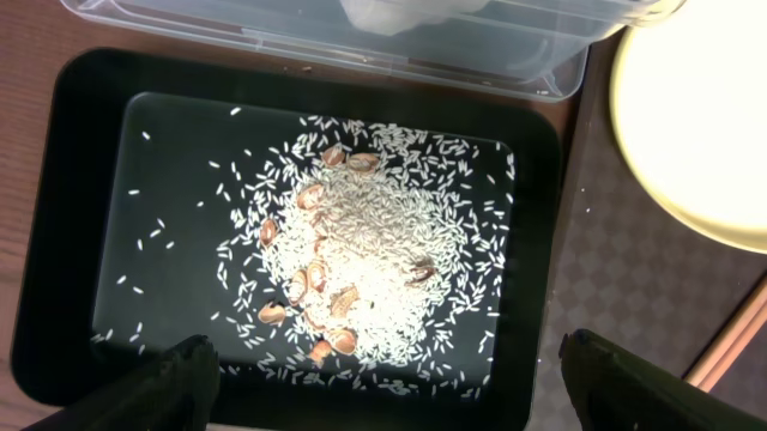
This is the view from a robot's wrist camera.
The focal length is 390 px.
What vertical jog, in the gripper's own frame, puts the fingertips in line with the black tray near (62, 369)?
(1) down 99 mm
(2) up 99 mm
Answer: (1) down 99 mm
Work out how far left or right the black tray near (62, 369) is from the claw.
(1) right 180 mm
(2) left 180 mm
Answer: (2) left 180 mm
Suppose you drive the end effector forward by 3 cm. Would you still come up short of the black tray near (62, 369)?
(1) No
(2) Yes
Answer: (2) Yes
